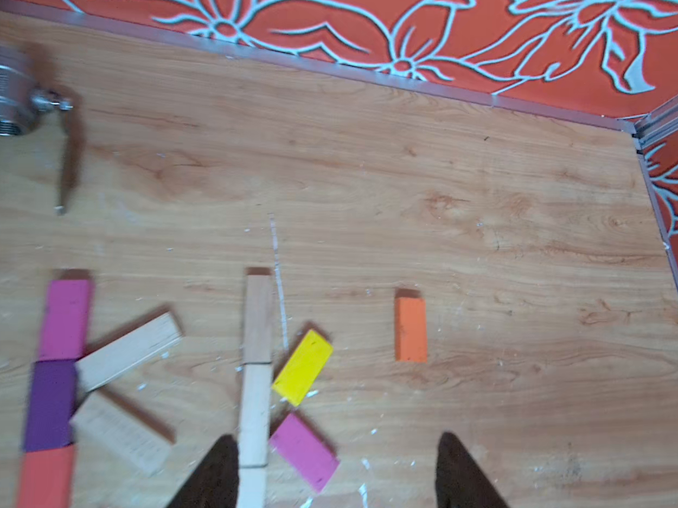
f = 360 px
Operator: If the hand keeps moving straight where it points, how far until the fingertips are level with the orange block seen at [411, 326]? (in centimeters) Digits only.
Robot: 23.9
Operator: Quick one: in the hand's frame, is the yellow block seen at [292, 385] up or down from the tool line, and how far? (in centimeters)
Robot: 16.5 down
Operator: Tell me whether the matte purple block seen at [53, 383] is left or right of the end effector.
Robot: left
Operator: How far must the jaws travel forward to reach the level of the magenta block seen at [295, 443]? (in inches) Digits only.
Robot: 5.7
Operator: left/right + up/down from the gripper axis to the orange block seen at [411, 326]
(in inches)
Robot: 3.1 to the right, 5.9 down
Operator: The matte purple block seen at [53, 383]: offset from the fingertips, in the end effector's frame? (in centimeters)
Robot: 21.9 to the left, 12.8 down, 14.5 forward
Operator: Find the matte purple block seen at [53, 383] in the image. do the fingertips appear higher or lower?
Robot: Lower
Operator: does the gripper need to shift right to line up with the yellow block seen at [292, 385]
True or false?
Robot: False
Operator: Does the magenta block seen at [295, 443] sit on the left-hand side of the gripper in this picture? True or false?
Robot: True
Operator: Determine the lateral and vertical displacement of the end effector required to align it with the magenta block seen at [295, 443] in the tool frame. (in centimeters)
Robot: 3.5 to the left, 19.5 down
